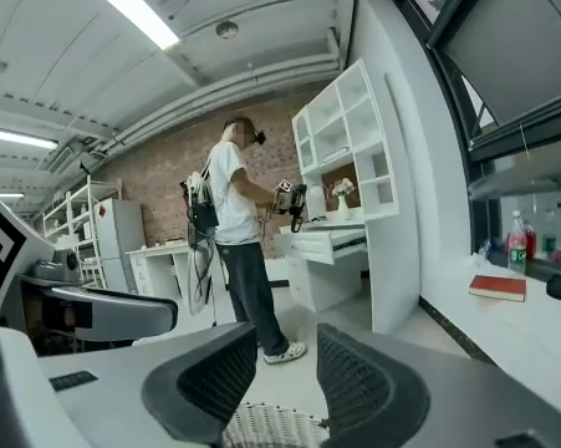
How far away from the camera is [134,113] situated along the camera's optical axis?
239.4 cm

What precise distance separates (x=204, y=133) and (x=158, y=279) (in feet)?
6.878

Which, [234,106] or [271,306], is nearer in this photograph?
[271,306]

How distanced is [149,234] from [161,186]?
2.651 feet

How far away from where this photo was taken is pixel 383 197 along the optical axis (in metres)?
1.362

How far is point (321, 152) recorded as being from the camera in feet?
5.558

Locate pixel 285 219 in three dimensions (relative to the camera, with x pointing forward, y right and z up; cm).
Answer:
(225.7, 6.0, 5.4)

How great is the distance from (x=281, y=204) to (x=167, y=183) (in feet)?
7.574

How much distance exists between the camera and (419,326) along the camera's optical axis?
0.948 meters

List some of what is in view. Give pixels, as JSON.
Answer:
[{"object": "basket", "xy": [268, 428]}]

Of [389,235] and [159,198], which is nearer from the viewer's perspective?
[389,235]

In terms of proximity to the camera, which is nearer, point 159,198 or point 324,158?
point 324,158

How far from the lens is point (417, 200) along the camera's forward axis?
114.0 centimetres

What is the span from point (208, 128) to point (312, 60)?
1.604 metres

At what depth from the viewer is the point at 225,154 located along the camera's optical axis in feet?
3.166

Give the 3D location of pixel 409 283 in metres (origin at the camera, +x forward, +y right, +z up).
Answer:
(1.101, 0.881, -0.397)

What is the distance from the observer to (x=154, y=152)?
2628 millimetres

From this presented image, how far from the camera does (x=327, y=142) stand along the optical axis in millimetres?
1724
